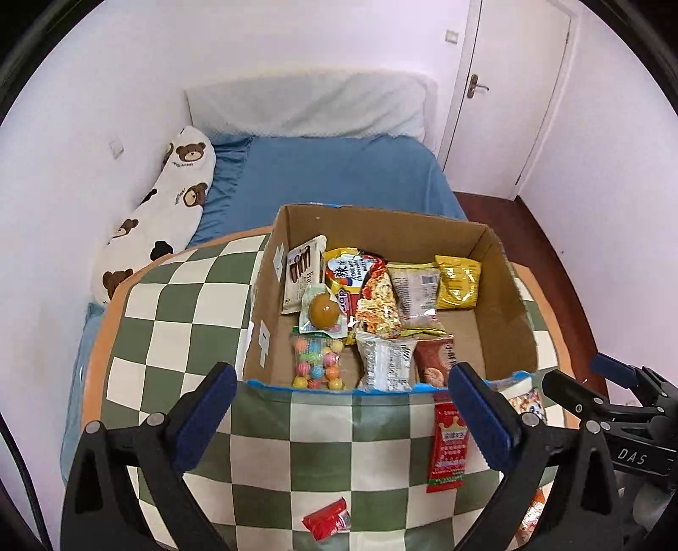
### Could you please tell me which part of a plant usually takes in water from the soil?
The roots usually take in water from the soil.

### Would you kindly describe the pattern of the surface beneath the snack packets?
They are on a surface with a green and white checkered pattern.

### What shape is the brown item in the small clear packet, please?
Round, like a ball

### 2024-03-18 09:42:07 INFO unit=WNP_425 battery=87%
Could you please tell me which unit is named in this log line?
WNP_425

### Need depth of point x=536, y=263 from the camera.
Estimated at 1528 millimeters.

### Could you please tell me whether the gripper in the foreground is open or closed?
The gripper is open, with its jaws spread wide apart.

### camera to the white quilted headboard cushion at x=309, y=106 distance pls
About 1254 millimeters from the camera.

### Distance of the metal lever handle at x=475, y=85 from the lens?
Around 1134 millimeters.

